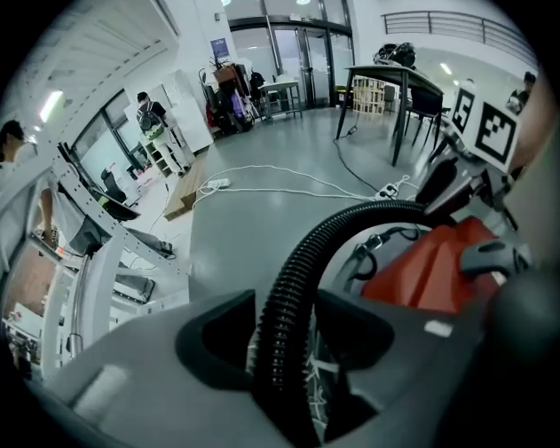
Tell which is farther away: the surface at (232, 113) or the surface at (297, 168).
It would be the surface at (232, 113).

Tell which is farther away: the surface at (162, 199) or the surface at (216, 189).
It would be the surface at (162, 199).

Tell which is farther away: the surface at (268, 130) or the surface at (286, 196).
It would be the surface at (268, 130).

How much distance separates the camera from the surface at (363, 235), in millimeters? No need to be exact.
Its depth is about 526 millimetres.

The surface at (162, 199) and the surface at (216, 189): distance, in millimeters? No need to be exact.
It's about 1825 millimetres.

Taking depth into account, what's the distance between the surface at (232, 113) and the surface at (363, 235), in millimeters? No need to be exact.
Approximately 2977 millimetres.

